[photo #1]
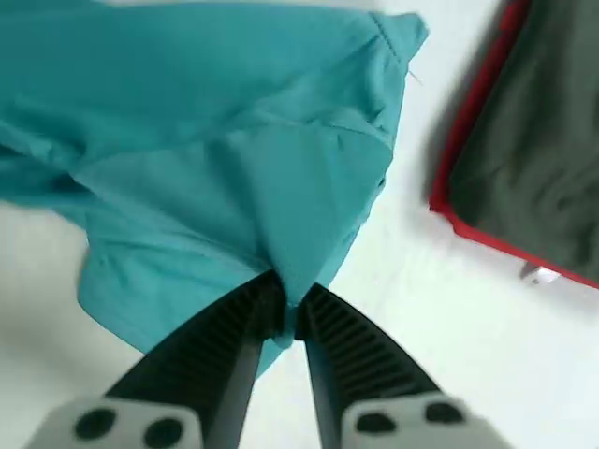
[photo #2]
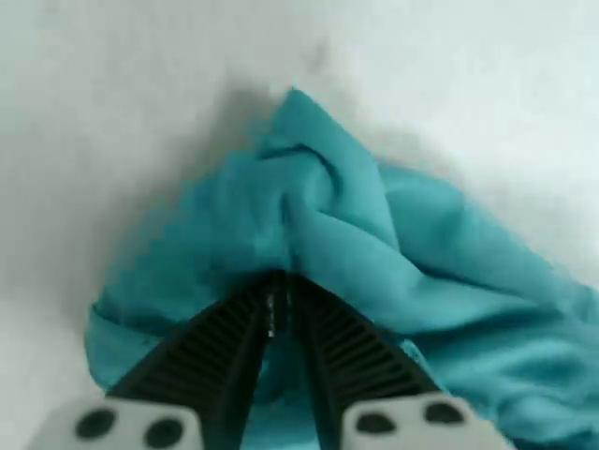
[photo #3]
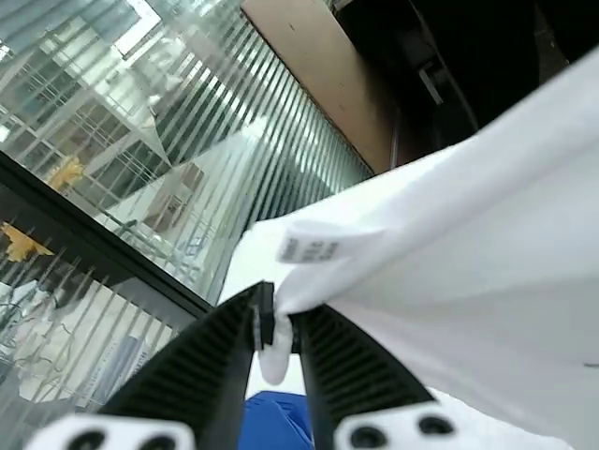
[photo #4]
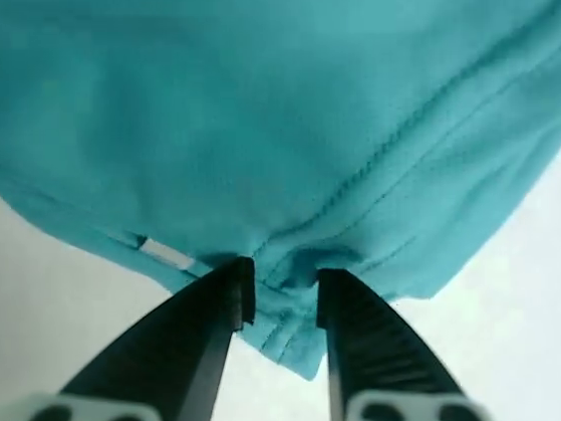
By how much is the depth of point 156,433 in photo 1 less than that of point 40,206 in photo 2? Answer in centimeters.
7.7 cm

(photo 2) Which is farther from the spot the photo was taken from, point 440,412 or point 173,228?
point 173,228

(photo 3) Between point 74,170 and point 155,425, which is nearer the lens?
point 155,425

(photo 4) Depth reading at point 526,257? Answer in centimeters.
14.0 cm

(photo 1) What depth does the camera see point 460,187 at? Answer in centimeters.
22.4 cm

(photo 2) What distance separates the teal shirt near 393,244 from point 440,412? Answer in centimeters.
6.5 cm

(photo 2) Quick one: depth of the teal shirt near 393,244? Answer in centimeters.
13.5 cm

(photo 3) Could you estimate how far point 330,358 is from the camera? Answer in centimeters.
9.5 cm

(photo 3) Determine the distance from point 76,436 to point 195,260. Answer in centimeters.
88.9 cm

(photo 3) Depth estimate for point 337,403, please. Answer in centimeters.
8.3 cm

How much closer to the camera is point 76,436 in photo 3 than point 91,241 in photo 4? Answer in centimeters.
6.7 cm

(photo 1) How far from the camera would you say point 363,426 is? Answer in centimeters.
7.4 cm

